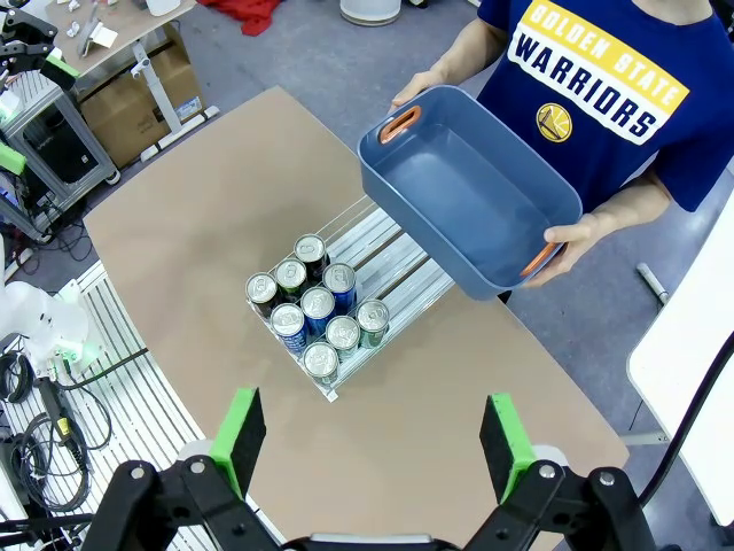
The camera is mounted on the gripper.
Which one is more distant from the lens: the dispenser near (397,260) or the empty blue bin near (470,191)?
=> Probably the dispenser.
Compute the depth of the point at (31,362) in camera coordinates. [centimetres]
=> Estimated at 75.3 cm.
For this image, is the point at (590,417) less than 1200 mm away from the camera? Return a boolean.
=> true
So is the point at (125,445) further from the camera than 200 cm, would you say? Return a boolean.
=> false
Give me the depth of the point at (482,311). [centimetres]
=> The point at (482,311) sits about 77.3 cm away.
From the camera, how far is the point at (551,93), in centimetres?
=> Depth: 54.7 cm.
